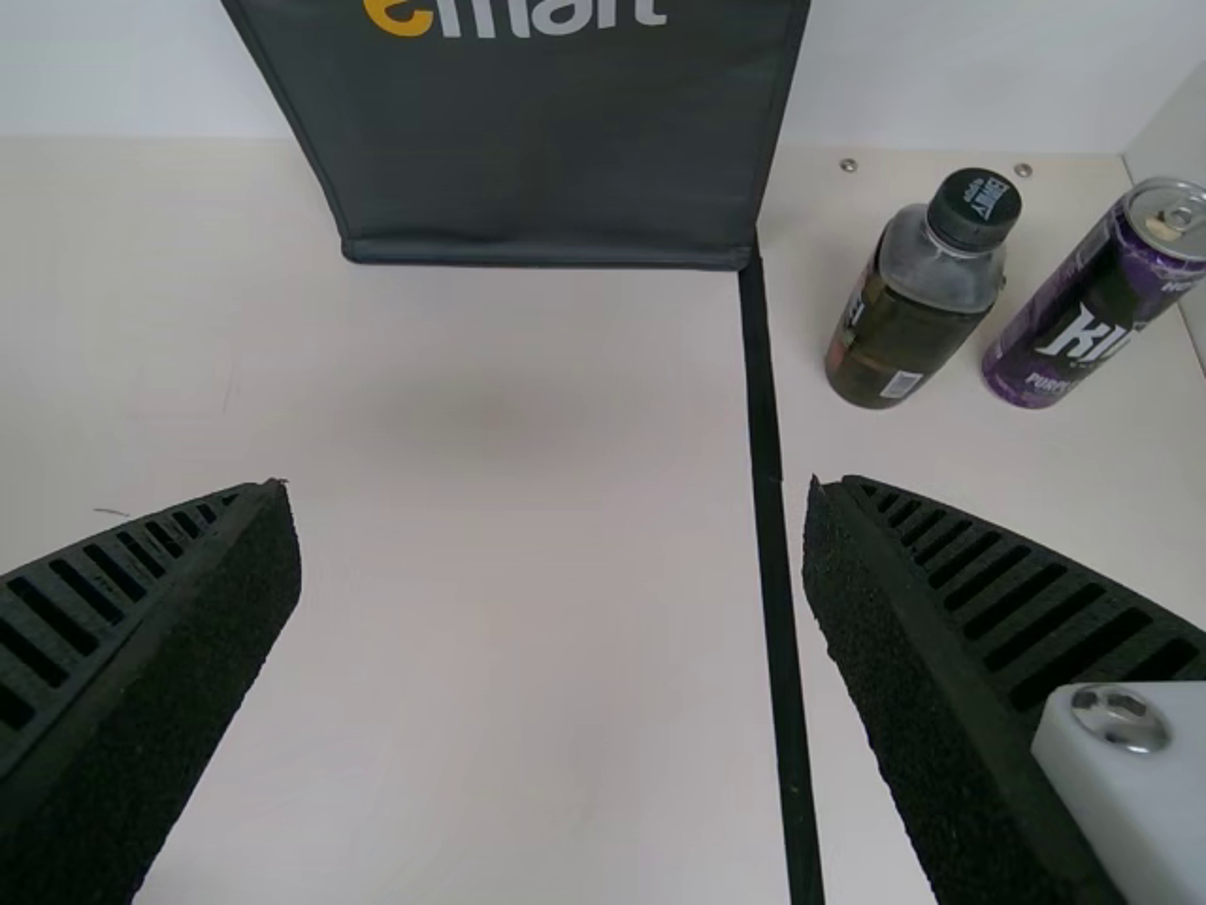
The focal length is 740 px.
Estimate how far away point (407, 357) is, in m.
0.509
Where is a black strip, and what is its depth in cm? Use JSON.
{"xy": [771, 489], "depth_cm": 47.0}
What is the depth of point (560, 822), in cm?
38.9
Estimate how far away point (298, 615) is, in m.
0.432
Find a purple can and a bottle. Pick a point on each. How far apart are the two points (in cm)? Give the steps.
Purple can: pixel (1099, 302), depth ≈ 39.8 cm
Bottle: pixel (914, 295), depth ≈ 38.8 cm
Offset across the image ≈ 10.6 cm
Depth offset = 39.8 − 38.8 = 1.0 cm
Distance = √(offset across the image² + depth offset²) = √(10.6² + 1.0²) = 10.6 cm
